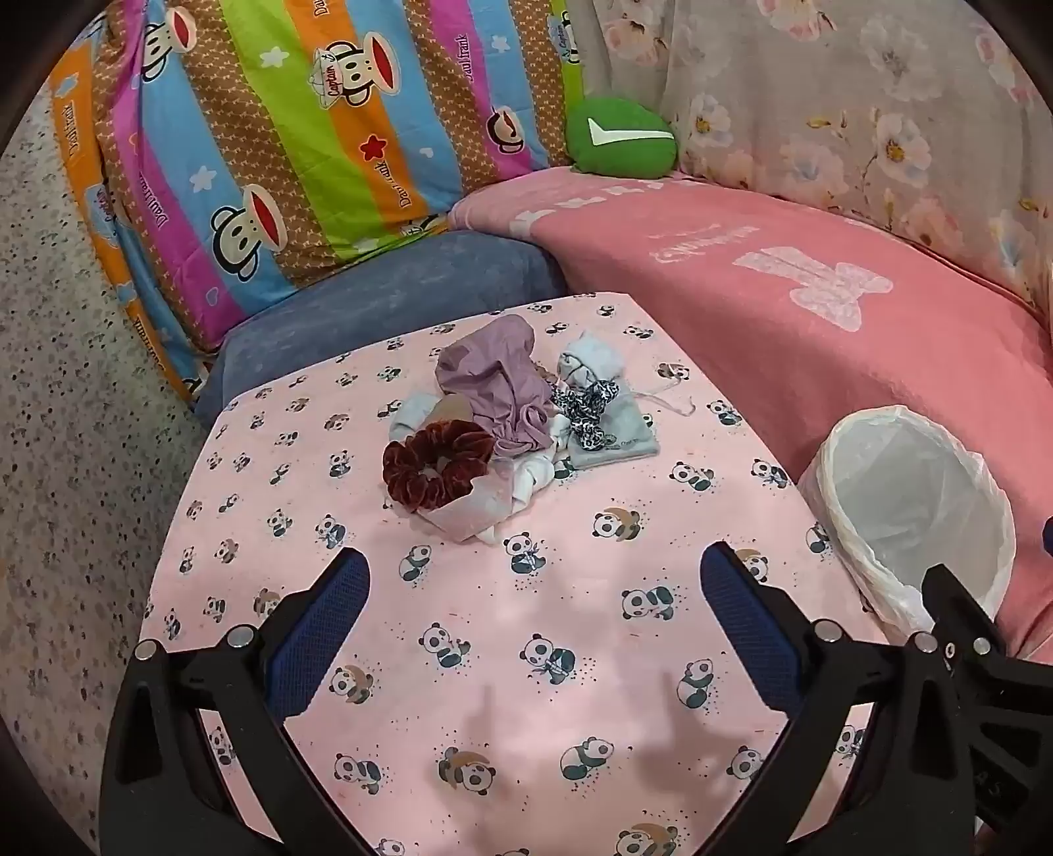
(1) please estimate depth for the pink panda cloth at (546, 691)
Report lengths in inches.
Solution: 8.3 inches
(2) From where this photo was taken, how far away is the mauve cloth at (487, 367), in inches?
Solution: 13.5 inches
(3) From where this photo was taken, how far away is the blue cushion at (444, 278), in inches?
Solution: 29.2 inches
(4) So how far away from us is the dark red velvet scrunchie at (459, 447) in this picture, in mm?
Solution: 299 millimetres
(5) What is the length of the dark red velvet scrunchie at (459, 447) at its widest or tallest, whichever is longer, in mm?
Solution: 88 millimetres
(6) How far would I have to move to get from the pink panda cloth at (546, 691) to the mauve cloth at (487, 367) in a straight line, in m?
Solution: 0.255 metres
